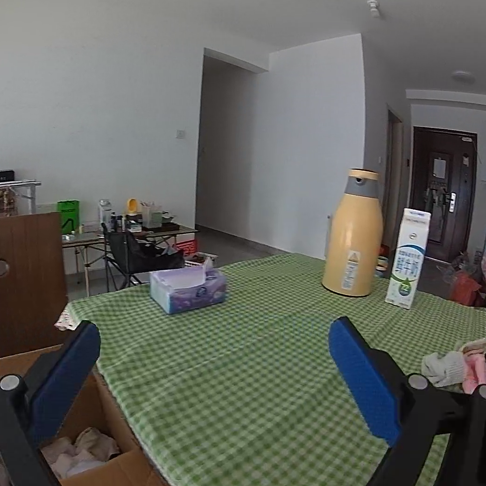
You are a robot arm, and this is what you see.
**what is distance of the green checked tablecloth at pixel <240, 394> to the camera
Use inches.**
13.3

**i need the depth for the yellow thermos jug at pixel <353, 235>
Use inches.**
25.1

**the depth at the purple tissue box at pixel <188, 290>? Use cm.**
55.0

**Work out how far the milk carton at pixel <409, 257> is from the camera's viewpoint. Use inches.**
22.2

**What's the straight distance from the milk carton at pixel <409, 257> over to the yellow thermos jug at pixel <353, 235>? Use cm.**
15.3

